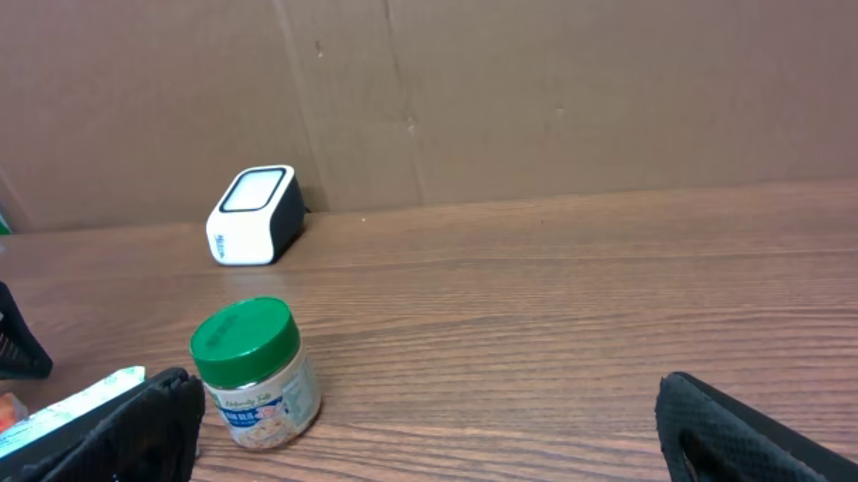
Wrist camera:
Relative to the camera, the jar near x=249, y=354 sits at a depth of 279 mm.
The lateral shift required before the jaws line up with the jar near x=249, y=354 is 116 mm left.
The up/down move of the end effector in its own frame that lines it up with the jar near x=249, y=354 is 116 mm down.
